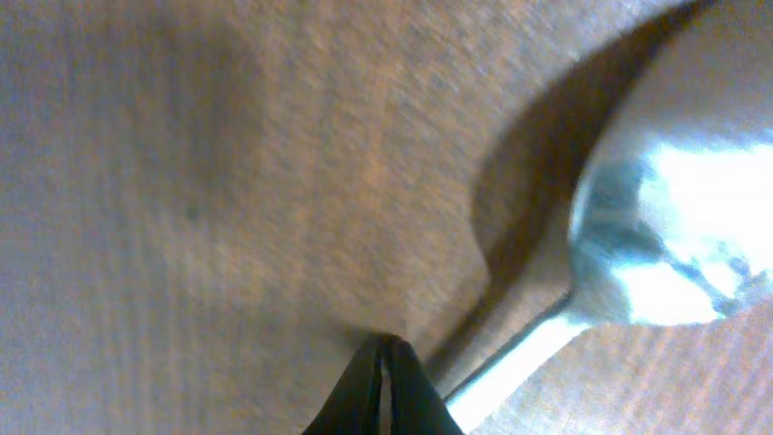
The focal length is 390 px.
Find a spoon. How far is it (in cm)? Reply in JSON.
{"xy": [672, 219], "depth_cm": 7.2}
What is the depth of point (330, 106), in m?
0.080
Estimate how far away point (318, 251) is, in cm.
8.9
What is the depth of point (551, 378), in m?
0.091
